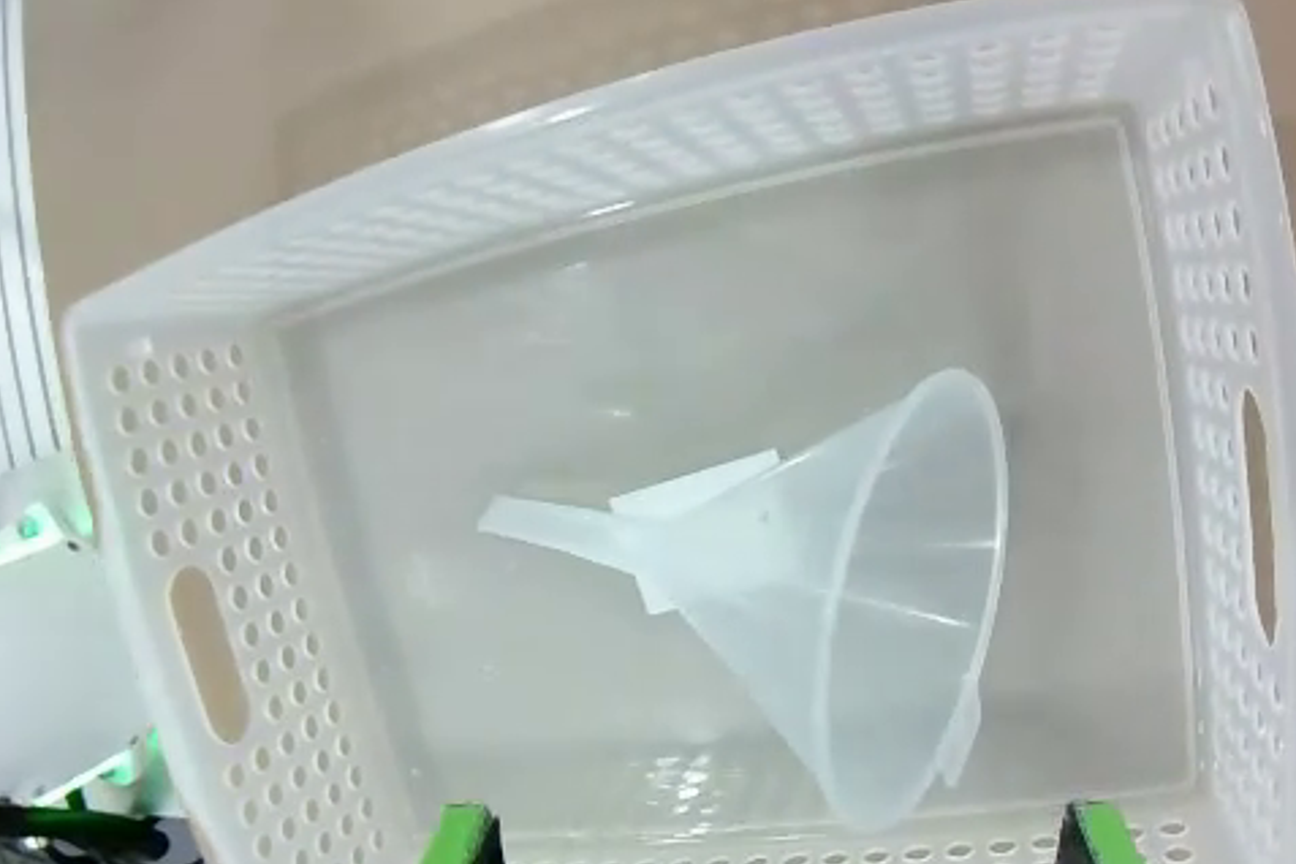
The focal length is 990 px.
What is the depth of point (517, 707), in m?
0.302
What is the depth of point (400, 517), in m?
0.292
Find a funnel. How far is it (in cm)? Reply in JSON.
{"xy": [854, 590], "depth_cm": 26.7}
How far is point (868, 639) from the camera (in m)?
0.270
